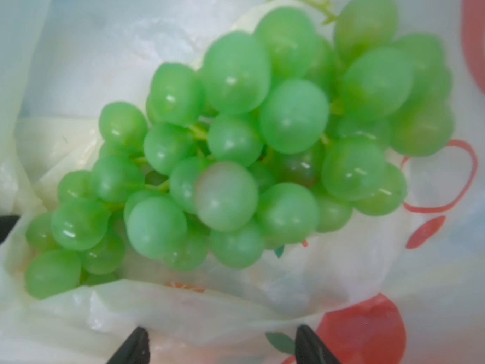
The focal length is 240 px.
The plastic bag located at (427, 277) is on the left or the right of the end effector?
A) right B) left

A)

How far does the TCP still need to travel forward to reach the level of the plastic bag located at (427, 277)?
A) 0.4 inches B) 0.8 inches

B)

